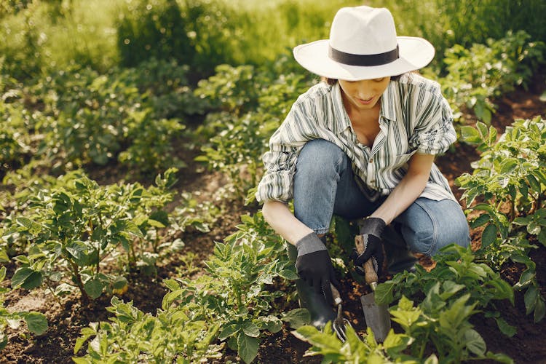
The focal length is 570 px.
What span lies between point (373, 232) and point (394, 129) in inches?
15.4

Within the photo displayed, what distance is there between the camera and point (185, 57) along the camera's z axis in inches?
176

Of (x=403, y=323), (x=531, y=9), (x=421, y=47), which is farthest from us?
(x=531, y=9)

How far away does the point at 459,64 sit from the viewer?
3.06 m

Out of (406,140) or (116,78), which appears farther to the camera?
(116,78)

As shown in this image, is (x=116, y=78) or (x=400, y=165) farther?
(x=116, y=78)

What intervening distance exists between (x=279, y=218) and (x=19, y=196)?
1577 millimetres

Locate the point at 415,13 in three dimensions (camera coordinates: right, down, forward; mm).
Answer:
(960, -1137, 3859)

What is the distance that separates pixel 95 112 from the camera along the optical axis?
352 centimetres

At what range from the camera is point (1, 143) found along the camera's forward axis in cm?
354

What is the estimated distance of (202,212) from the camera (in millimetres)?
2994

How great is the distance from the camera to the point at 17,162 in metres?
3.69

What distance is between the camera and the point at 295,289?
2338 mm

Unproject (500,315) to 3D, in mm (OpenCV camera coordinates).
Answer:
(823, 483, 2070)

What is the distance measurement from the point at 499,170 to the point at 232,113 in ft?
6.58

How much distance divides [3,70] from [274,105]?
2.46m

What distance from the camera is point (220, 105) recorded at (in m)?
3.56

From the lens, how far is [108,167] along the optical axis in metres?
3.57

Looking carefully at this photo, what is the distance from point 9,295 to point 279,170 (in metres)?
1.39

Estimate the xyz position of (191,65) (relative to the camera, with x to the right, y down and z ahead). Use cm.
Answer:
(-63, -91, 446)

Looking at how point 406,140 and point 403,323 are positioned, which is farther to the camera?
point 406,140

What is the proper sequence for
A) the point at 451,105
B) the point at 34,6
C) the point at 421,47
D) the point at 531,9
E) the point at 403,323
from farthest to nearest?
the point at 34,6
the point at 531,9
the point at 451,105
the point at 421,47
the point at 403,323

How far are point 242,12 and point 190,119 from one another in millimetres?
1246
